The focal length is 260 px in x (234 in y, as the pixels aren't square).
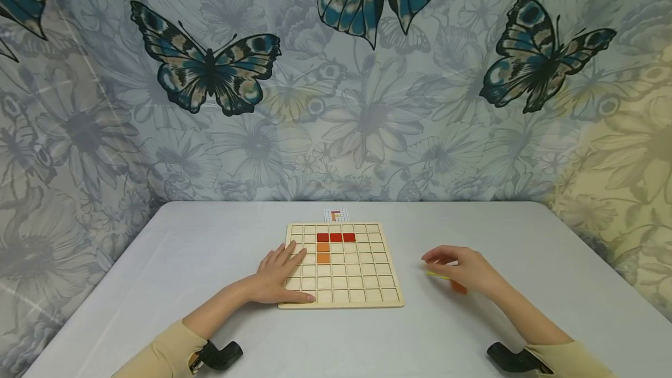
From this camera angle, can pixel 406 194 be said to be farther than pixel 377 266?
Yes

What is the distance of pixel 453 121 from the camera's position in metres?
0.55

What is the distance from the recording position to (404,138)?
57.5 cm

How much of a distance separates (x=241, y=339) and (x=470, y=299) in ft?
1.30

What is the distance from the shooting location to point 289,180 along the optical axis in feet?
2.17

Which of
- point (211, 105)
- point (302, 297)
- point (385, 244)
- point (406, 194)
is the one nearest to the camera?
point (302, 297)

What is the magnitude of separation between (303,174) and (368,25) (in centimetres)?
37.1

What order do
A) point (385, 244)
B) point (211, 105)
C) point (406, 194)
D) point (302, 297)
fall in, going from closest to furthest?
1. point (302, 297)
2. point (211, 105)
3. point (385, 244)
4. point (406, 194)

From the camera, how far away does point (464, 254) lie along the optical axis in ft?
1.45

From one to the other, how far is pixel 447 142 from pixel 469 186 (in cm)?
17.6

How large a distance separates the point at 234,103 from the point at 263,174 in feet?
0.66

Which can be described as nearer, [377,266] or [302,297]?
[302,297]

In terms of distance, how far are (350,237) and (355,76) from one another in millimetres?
368

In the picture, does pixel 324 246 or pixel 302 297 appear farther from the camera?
pixel 324 246

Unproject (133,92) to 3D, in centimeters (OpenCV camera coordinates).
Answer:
(-39.0, -20.7, 47.8)

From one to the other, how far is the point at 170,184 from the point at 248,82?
0.36 meters

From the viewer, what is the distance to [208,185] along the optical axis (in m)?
0.65

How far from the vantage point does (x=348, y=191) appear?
27.02 inches

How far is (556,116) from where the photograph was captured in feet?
1.93

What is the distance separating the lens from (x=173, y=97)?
18.78 inches

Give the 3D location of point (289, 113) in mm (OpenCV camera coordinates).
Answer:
(-98, -175, 538)

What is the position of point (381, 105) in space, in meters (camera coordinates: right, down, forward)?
(0.092, -0.189, 0.534)

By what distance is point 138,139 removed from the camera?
555mm
